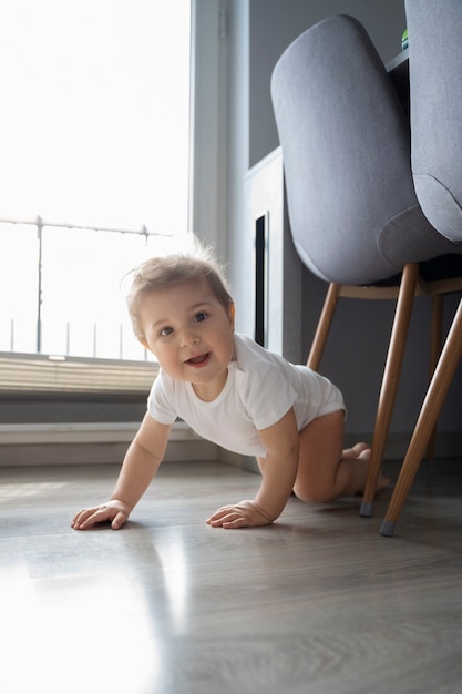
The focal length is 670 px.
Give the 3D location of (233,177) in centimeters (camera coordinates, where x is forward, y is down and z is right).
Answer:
(209, -53, 1)

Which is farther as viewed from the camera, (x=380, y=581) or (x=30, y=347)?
(x=30, y=347)

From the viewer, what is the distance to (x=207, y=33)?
2143 mm

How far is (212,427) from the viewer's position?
1.22 meters

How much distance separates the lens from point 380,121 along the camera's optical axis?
111 centimetres

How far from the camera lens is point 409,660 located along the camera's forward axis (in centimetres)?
55

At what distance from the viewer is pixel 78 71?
213 centimetres

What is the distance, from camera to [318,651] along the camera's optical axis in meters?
0.57

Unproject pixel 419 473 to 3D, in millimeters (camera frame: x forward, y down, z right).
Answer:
(1644, 313, 465)

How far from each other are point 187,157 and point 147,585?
1.68 meters

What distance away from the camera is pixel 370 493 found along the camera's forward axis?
3.79ft

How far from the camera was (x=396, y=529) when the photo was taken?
3.43ft

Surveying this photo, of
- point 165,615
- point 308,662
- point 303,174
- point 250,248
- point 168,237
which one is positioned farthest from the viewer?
point 168,237

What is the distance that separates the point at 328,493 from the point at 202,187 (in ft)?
3.95

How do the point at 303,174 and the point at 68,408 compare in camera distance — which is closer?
the point at 303,174

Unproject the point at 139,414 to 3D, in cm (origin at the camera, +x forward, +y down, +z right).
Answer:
(200, 20, -28)

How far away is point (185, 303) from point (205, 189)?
117 cm

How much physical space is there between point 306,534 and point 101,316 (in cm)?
205

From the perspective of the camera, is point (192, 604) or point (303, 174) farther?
point (303, 174)

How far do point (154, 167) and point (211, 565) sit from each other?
1631 millimetres

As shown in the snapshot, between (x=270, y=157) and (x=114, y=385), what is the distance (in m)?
0.78

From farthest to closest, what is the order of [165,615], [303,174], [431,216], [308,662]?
1. [303,174]
2. [431,216]
3. [165,615]
4. [308,662]

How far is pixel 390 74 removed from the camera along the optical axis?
123 centimetres
